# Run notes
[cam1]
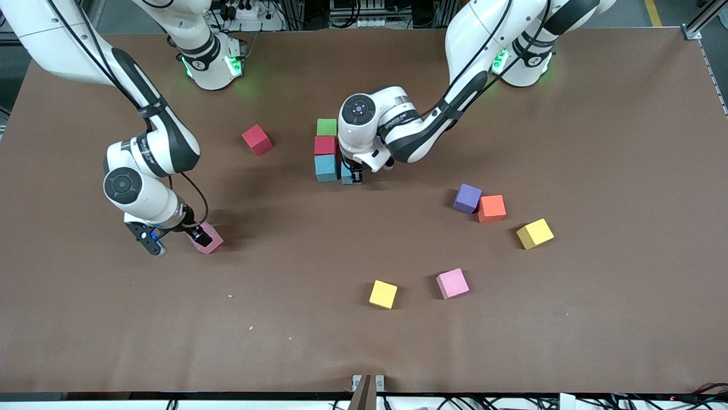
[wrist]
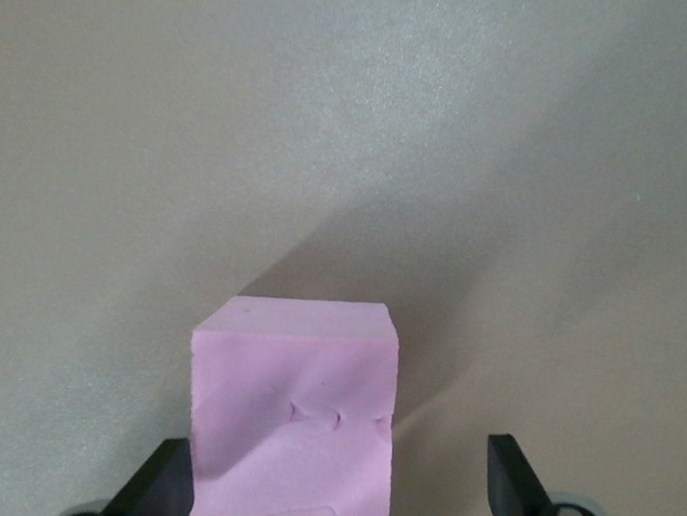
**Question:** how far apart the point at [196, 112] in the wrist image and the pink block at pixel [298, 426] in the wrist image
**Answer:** Roughly 12.3 cm

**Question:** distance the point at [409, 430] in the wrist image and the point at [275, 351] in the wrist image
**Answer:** Roughly 8.8 cm

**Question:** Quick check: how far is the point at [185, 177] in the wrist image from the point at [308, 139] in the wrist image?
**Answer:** Roughly 5.0 cm

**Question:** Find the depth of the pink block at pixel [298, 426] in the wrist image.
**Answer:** Roughly 15.3 cm

